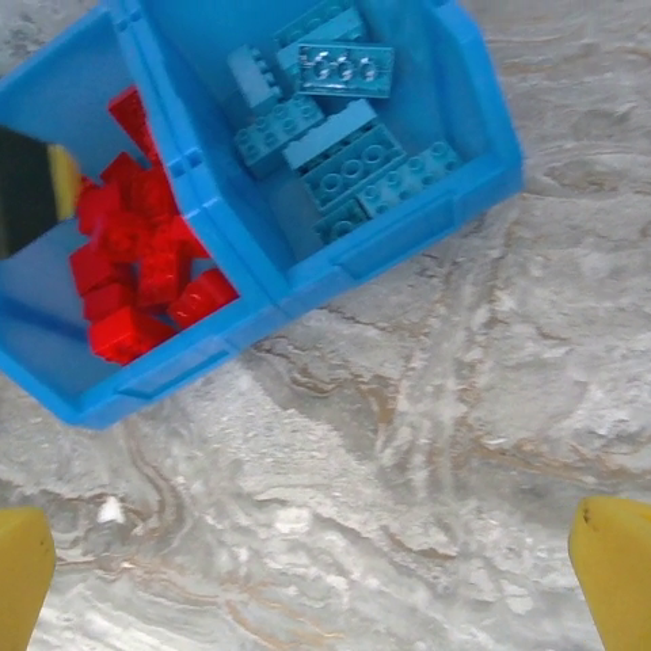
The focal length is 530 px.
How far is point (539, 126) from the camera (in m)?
0.331
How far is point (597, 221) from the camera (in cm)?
30.0
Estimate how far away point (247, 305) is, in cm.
30.2
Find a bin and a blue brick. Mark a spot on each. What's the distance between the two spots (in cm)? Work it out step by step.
Bin: at (166, 48), depth ≈ 34.0 cm
Blue brick: at (332, 68), depth ≈ 36.5 cm
Gap in the image plane ≈ 10.9 cm
Depth gap = 36.5 - 34.0 = 2.5 cm
Straight-line distance = sqrt(gap in the image plane^2 + depth gap^2) = sqrt(10.9^2 + 2.5^2) = 11.2 cm
